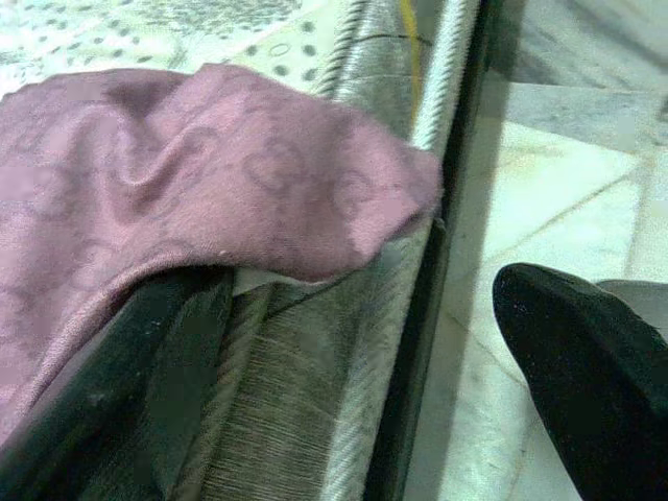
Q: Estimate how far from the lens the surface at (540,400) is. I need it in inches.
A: approximately 3.4 inches
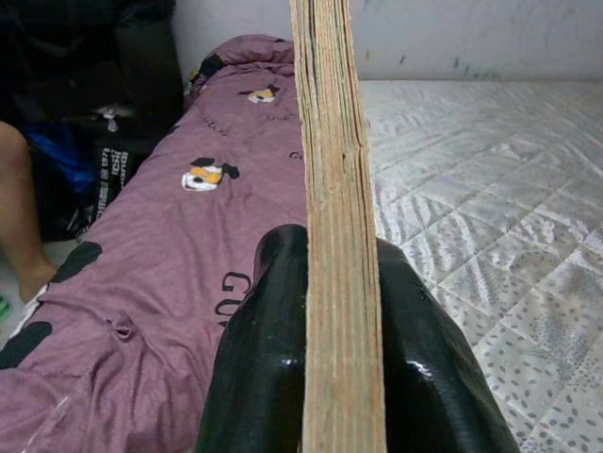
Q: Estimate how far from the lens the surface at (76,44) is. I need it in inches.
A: approximately 39.7 inches
